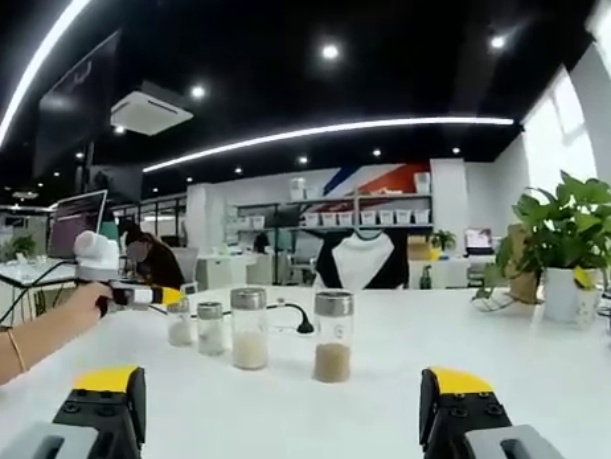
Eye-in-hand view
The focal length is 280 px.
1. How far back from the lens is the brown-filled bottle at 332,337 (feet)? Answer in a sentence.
I'd estimate 1.1ft.
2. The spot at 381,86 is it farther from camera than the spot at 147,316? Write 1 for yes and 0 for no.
1
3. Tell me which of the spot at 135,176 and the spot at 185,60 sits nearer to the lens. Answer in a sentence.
The nearer one is the spot at 135,176.
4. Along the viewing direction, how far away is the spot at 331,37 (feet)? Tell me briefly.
Maybe 7.5ft.
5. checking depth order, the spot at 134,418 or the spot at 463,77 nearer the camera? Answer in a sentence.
The spot at 134,418 is closer to the camera.
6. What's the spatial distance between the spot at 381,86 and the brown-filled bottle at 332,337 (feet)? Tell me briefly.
Roughly 11.6ft in a straight line.
